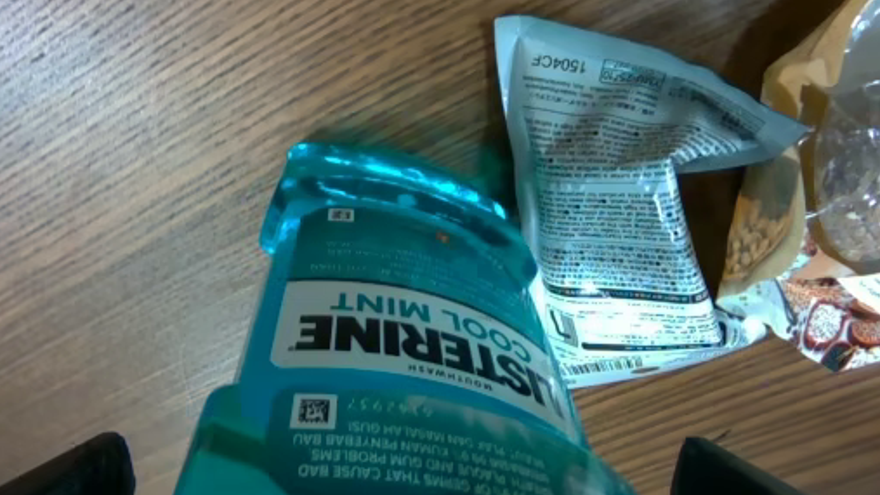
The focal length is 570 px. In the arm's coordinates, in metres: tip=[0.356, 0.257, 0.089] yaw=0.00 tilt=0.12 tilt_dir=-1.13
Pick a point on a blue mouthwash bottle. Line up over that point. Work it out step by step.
Blue mouthwash bottle: at (391, 450)
Going straight down, the gripper lands at: (388, 205)
Error right in the image: about -0.001 m
Error up in the image: about 0.020 m (measured parallel to the ground, though from here the point appears below the landing spot)
Image right, in the arm's axes = (cos(yaw), sin(yaw)) = (cos(0.00), sin(0.00)) = (1.000, 0.000)
Image up, in the arm's axes = (-sin(yaw), cos(yaw)) = (0.000, 1.000)
Move = error right * image right + error up * image up = -0.001 * (1.000, 0.000) + 0.020 * (0.000, 1.000) = (-0.001, 0.020) m
Goal = tip + move = (0.356, 0.257) + (-0.001, 0.020) = (0.355, 0.277) m
Distance to move = sqrt((-0.001)^2 + 0.020^2) = 0.02002 m
Lined up before the move (within 0.02 m)? 0.02002 >= 0.02, so no
